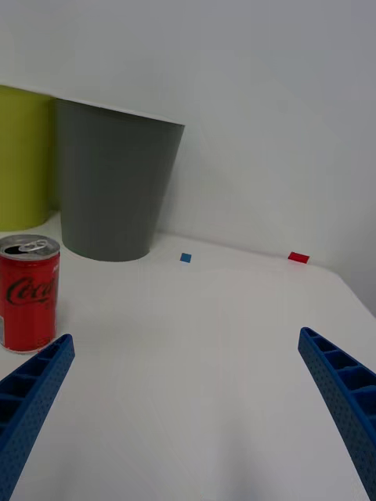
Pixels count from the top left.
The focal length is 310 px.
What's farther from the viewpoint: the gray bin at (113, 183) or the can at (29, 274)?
the gray bin
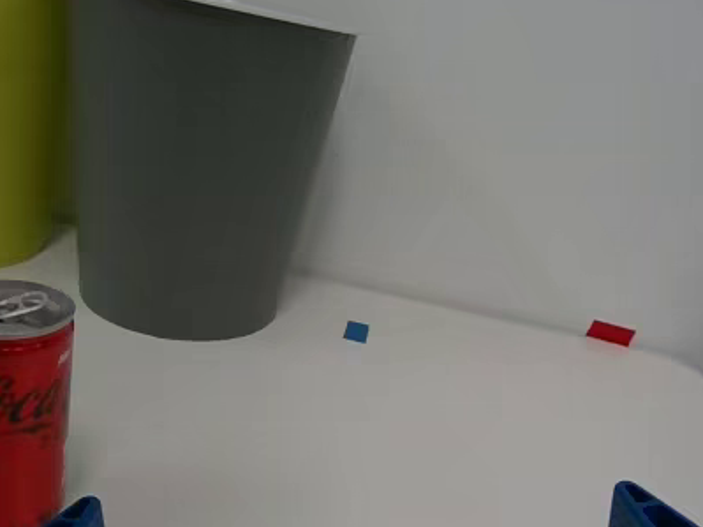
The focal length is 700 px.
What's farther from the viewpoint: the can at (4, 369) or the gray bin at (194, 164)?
the gray bin
